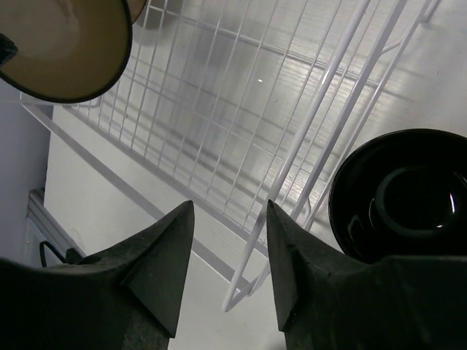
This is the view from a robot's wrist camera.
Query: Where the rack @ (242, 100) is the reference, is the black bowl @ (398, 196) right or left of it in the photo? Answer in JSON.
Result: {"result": "right"}
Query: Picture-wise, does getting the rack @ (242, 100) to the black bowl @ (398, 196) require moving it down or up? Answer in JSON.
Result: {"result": "down"}
